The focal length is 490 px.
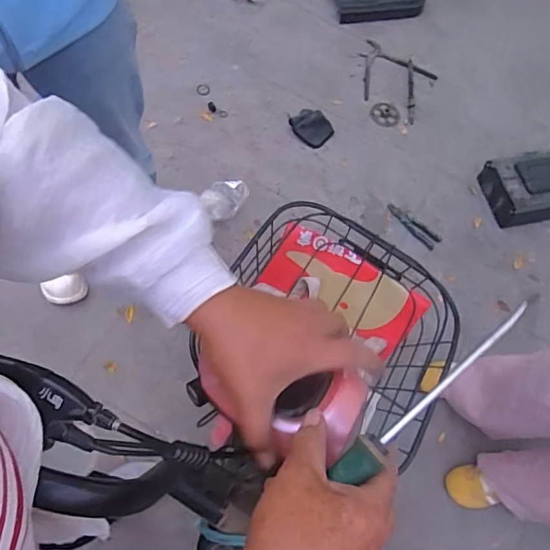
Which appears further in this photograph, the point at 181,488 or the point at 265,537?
the point at 181,488

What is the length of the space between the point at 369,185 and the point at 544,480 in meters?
0.988

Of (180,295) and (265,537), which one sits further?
(180,295)

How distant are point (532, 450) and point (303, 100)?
134.0 cm

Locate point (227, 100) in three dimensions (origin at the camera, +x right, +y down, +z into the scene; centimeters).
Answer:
(-17.3, -63.9, 179.0)

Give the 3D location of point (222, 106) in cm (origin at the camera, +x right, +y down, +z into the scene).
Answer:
(-18.9, -60.5, 175.9)

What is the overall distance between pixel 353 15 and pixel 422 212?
97.4cm

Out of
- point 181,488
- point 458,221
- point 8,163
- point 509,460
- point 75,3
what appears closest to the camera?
point 8,163

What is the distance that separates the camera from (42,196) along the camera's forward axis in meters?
0.307

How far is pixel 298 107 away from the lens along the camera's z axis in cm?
179.9

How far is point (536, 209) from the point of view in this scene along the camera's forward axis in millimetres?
1632

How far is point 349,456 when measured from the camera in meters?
0.318

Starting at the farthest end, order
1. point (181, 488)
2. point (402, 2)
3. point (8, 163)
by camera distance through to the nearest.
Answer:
point (402, 2) > point (181, 488) > point (8, 163)

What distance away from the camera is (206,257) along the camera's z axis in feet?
1.110

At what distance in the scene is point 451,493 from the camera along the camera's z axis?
4.233 feet

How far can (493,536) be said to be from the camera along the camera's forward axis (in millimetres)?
1244

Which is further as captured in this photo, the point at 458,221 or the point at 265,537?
the point at 458,221

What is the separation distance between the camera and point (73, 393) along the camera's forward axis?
30.0 centimetres

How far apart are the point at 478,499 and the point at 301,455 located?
1.172 meters

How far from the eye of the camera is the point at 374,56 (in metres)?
1.956

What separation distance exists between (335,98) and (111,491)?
1740 millimetres

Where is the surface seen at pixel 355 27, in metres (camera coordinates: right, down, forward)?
(0.330, -1.020, 2.016)

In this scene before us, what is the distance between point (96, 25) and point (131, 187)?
504mm
